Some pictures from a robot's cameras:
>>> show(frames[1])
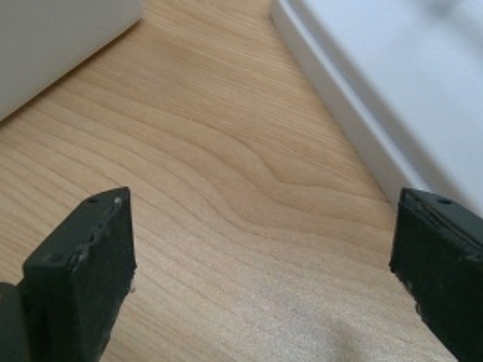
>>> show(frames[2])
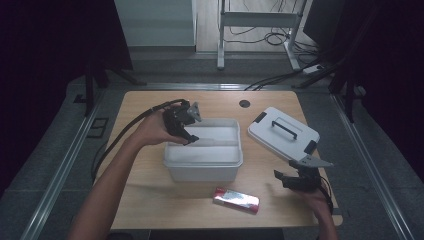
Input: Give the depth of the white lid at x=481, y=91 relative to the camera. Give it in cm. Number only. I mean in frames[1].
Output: 15.9
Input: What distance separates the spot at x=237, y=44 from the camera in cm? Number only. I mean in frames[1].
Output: 23.5
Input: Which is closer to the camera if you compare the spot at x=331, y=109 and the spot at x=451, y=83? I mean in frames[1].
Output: spot at x=451, y=83
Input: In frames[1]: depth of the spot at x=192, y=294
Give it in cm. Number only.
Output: 13.9
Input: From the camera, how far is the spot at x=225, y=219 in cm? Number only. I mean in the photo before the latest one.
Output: 15.8
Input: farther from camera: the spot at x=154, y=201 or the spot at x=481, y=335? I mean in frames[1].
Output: spot at x=154, y=201
